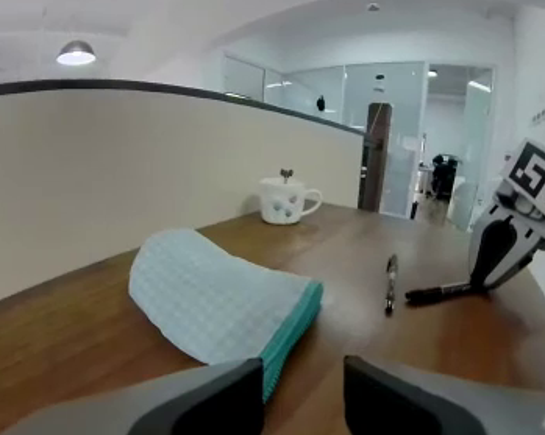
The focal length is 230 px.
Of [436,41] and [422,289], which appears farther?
[436,41]

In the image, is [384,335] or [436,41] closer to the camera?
[384,335]

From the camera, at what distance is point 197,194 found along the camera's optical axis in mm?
459

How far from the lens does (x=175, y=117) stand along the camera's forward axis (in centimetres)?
39.8

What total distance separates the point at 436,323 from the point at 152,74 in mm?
4322

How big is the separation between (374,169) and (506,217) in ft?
4.853

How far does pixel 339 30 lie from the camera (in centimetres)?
313.2

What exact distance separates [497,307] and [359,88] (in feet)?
12.860

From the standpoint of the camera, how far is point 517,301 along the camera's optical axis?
19.3 cm

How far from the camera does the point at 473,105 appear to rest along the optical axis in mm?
2534

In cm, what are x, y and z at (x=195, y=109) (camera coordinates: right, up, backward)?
(-14.5, 20.0, -42.5)

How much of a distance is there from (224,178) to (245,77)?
396.9 cm

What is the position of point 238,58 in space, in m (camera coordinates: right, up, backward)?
(-0.607, 2.547, -3.490)

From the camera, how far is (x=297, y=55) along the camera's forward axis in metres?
3.670

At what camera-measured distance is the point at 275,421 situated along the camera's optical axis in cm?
11.6

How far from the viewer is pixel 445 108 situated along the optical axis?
2.950 m

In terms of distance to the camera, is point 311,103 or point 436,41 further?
point 311,103
